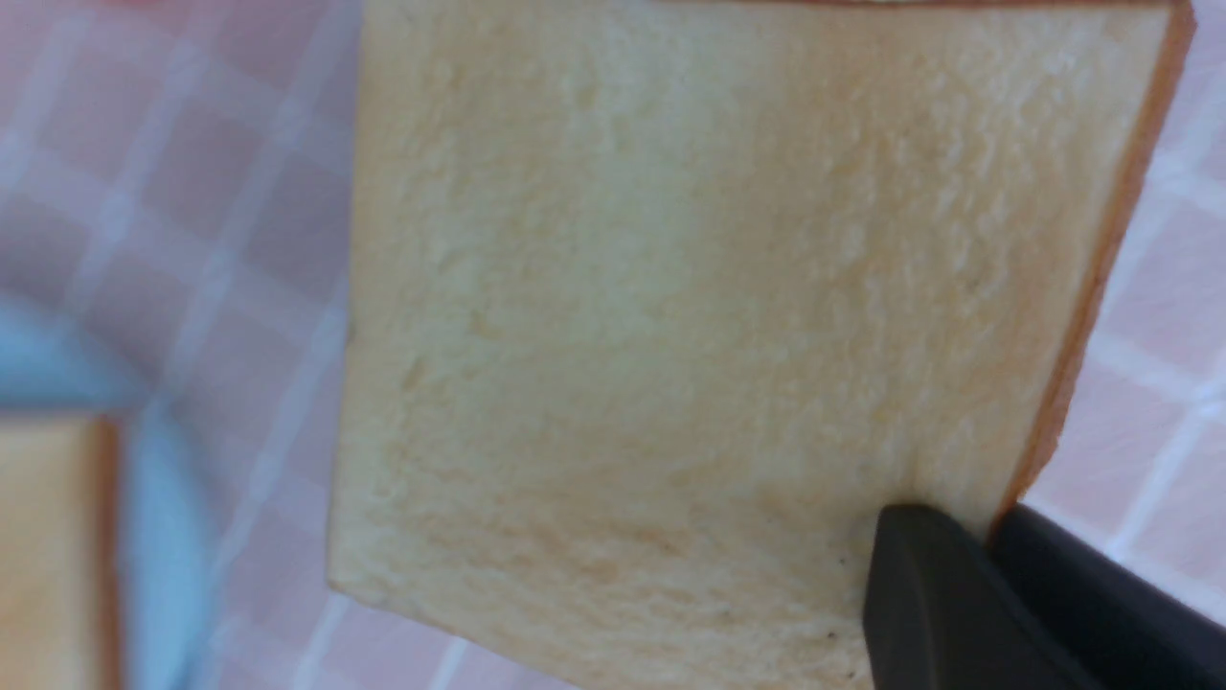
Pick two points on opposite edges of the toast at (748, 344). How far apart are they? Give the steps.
Real span ≈ 9.6 cm
Opposite edges: (348, 344), (1084, 344)
Span in the image = 1084 - 348 = 736 px
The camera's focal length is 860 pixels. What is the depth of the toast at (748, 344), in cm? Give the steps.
Depth = focal length × real span / span in the image = 860 × 9.6 / 736 = 11.2 cm
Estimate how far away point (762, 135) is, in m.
0.111
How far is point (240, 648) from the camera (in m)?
0.271
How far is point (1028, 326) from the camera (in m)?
0.103
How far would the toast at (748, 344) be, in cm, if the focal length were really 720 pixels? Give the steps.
Depth = focal length × real span / span in the image = 720 × 9.6 / 736 = 9.4 cm
